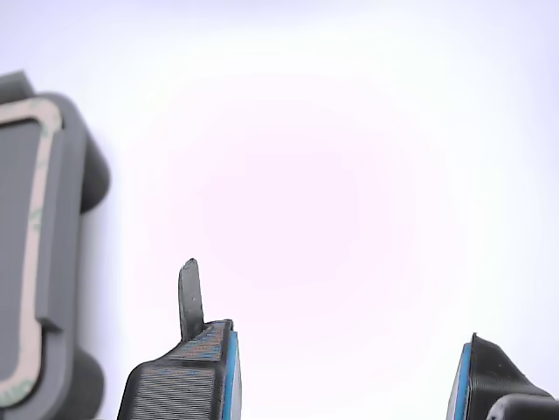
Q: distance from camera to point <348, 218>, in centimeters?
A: 30.9cm.
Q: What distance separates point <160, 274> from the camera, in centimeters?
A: 30.1cm.
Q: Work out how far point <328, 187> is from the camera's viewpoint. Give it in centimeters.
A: 31.7cm.
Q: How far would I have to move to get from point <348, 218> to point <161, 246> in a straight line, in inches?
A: 3.9in.
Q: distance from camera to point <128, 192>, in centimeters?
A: 32.3cm.
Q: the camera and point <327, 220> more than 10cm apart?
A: Yes.
